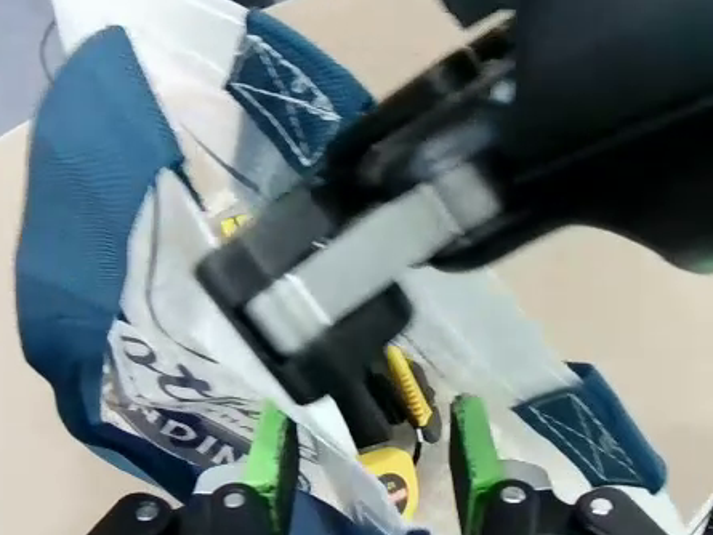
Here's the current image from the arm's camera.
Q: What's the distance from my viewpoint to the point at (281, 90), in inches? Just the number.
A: 4.8
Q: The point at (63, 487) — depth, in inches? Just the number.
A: 13.7
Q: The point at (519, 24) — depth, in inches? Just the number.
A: 2.5
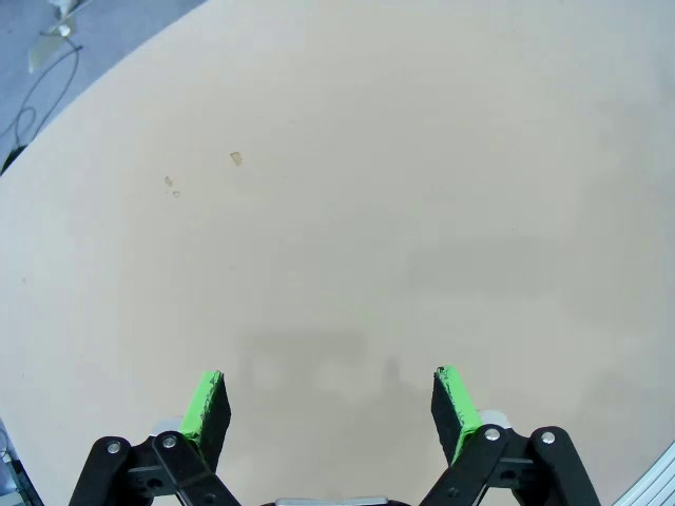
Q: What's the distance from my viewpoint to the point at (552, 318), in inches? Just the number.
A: 9.5
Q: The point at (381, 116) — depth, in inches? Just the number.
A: 10.8
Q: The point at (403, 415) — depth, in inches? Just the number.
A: 9.7
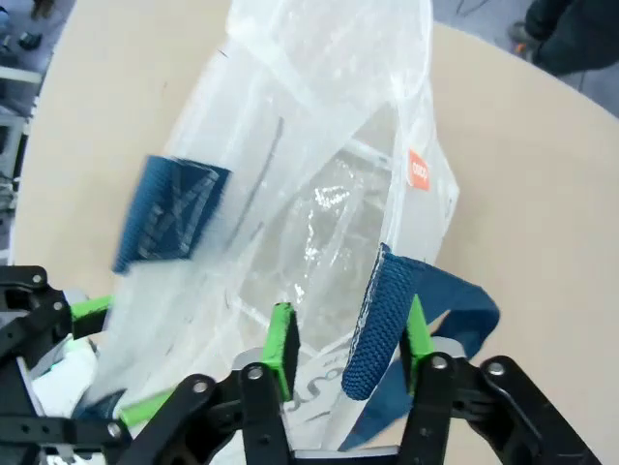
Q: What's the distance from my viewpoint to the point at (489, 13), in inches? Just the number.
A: 40.5
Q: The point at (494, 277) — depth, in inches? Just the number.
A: 13.2
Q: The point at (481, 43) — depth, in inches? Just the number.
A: 12.5
